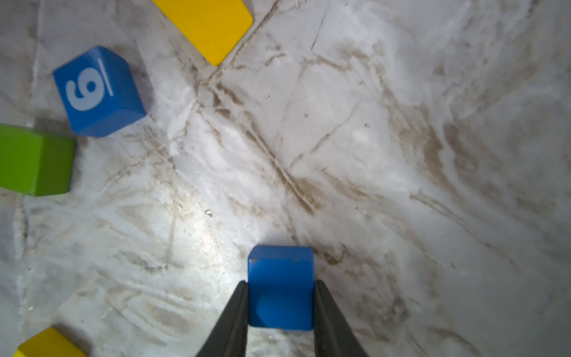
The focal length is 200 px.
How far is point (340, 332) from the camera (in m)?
0.06
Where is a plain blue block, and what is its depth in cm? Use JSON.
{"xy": [280, 267], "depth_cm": 8.6}
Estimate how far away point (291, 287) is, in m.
0.09
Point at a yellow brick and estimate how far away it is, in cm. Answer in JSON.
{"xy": [213, 23], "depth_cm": 9.1}
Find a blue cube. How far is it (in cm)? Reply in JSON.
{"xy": [94, 79], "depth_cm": 9.4}
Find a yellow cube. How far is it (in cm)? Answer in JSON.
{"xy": [48, 344], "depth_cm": 11.2}
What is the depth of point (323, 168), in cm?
9.9
